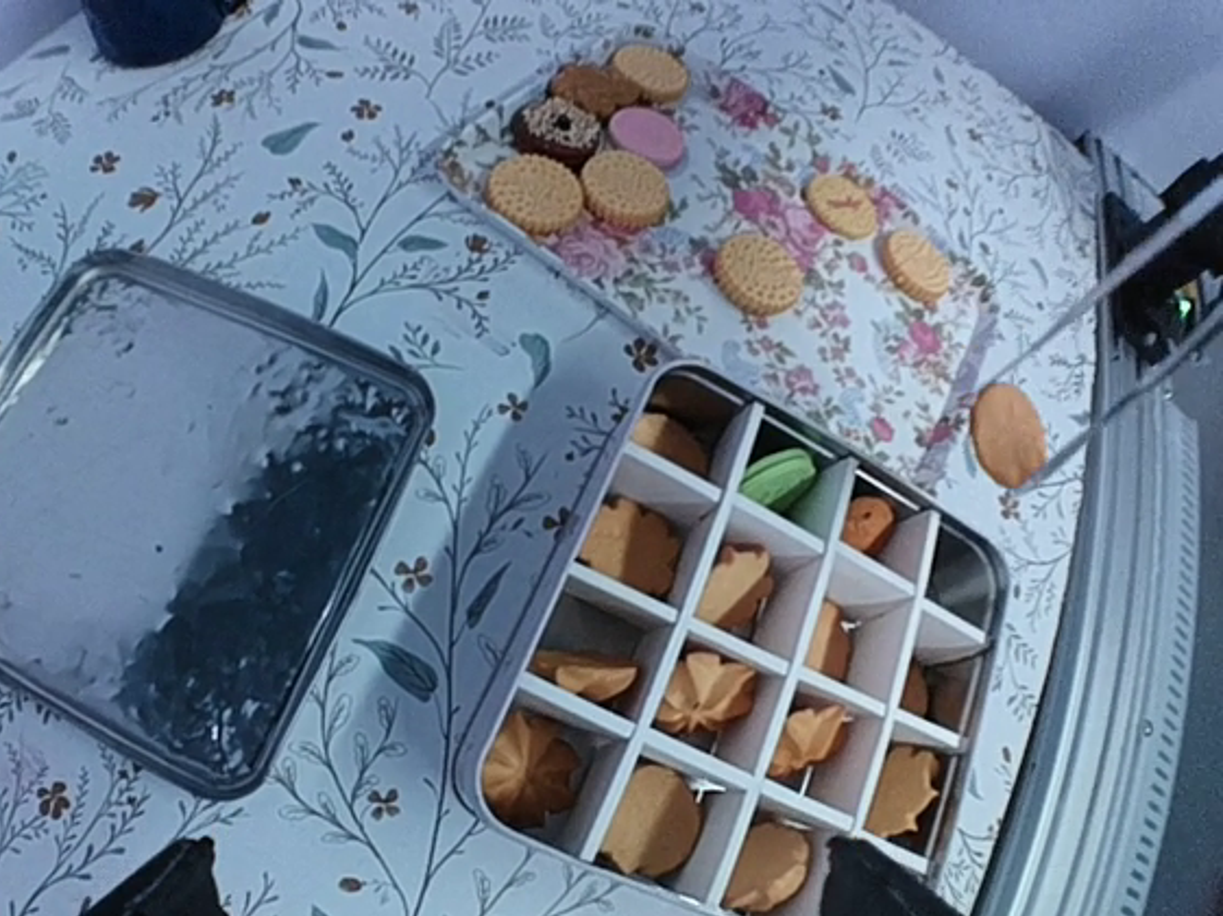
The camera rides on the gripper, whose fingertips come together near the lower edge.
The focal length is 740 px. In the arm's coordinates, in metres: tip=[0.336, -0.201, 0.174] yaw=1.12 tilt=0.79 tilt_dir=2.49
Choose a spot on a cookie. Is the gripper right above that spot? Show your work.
Cookie: at (1008, 432)
Where the gripper would land: (429, 807)
Gap right in the picture ~ 0.324 m
Gap up in the picture ~ 0.180 m
Picture right, in the arm's axes = (cos(yaw), sin(yaw)) = (cos(1.12), sin(1.12)) = (0.436, 0.900)
Picture up, in the arm's axes = (-sin(yaw), cos(yaw)) = (-0.900, 0.436)
Move = gap right * picture right + gap up * picture up = 0.324 * (0.436, 0.900) + 0.180 * (-0.900, 0.436) = (-0.021, 0.370) m
New position = tip + move = (0.336, -0.201) + (-0.021, 0.370) = (0.315, 0.169) m
Length of the move = sqrt((-0.021)**2 + 0.370**2) = 0.371 m
Lined up (within 0.02 m)? 0.371 >= 0.02, so no
